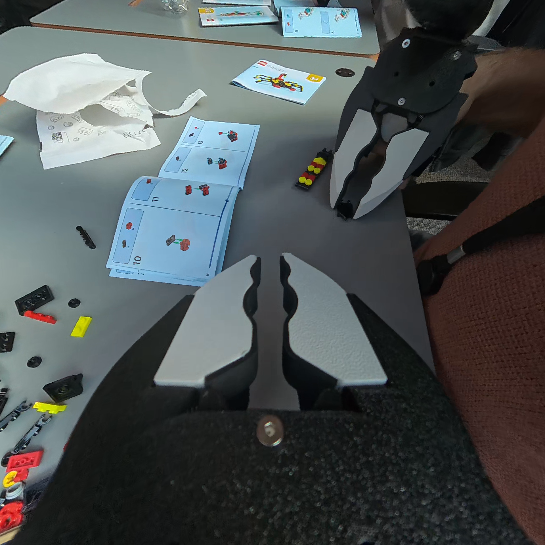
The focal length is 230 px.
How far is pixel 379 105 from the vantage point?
211 mm

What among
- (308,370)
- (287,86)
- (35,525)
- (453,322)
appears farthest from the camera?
(287,86)

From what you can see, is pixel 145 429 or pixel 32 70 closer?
pixel 145 429

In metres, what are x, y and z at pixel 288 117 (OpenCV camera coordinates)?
(0.024, -0.236, 0.348)

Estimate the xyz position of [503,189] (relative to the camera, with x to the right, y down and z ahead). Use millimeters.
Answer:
(179, -64, 177)

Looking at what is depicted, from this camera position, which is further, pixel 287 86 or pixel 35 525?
pixel 287 86

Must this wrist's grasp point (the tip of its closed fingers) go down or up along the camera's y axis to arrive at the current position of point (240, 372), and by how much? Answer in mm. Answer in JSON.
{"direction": "down", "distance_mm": 40}

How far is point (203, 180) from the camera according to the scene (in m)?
0.27

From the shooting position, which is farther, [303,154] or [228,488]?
[303,154]

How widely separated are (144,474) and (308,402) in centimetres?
14.3

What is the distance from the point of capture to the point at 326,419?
0.05 m

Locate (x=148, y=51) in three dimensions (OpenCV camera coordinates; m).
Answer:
(-0.242, -0.430, 0.444)

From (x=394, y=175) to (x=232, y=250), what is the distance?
0.17 m

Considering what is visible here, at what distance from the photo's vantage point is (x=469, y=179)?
1367mm

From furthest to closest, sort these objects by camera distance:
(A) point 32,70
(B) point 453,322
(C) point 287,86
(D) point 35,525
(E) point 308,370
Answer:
1. (C) point 287,86
2. (A) point 32,70
3. (B) point 453,322
4. (E) point 308,370
5. (D) point 35,525

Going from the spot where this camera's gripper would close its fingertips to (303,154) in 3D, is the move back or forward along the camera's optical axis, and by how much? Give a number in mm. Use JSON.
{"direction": "forward", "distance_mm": 162}

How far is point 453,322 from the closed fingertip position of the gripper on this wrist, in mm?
155

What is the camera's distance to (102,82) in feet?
0.91

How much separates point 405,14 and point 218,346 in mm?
894

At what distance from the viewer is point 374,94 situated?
0.682 ft

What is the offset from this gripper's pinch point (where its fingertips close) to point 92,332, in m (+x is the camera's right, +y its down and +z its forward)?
(-0.147, 0.059, 0.043)

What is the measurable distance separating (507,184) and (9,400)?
0.40 m

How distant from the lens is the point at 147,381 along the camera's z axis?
62 mm

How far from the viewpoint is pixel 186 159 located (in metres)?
0.29

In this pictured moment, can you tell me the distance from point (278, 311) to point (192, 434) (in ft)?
0.50

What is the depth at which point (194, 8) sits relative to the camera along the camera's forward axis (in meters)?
0.56

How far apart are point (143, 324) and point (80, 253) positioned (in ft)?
0.34
